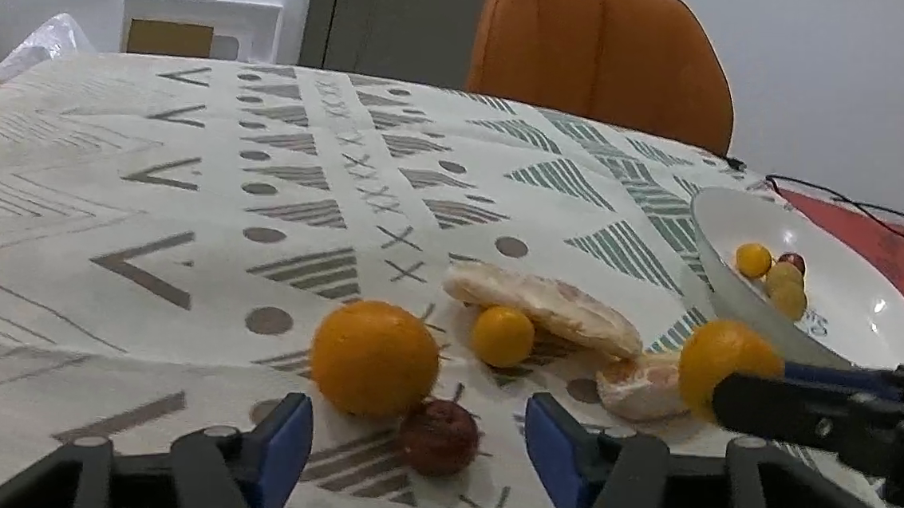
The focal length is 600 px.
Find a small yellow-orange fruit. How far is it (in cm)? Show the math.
Pixel: (502, 336)
Edges: (472, 324), (532, 350)
Apparent size = sqrt((532 - 472)**2 + (350 - 324)**2) = 65 px
Physical size ~ 2.6 cm
Distance = focal length * physical size / apparent size = 600 * 2.6 / 65 = 24.0 cm
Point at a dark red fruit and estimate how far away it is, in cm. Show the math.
Pixel: (438, 436)
Edges: (408, 466), (470, 414)
Apparent size = sqrt((470 - 408)**2 + (466 - 414)**2) = 81 px
Physical size ~ 2.6 cm
Distance = focal length * physical size / apparent size = 600 * 2.6 / 81 = 19.3 cm
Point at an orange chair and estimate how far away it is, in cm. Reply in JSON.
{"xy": [596, 44], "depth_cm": 80.2}
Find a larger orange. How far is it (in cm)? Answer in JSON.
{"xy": [374, 359], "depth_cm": 17.7}
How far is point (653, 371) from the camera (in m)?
0.226
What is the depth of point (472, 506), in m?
0.176
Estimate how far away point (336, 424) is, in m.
0.192
